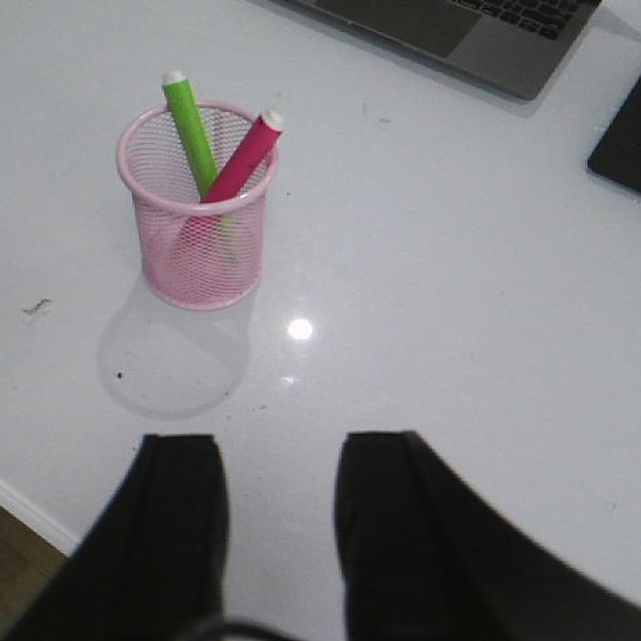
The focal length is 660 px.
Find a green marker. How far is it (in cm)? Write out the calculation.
Location: (176, 86)
Edge pixels: (170, 71), (210, 186)
Apparent size = √((210 - 170)² + (186 - 71)²) = 122 px
True size ≈ 6.7 cm
Distance from the camera = focal length × true size / apparent size = 660 × 6.7 / 122 = 36.2 cm
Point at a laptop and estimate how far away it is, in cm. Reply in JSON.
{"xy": [505, 43], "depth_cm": 58.9}
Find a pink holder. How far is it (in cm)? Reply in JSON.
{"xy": [203, 250], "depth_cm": 37.5}
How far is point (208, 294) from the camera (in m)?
0.410
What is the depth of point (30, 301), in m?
0.421
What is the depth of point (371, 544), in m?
0.091
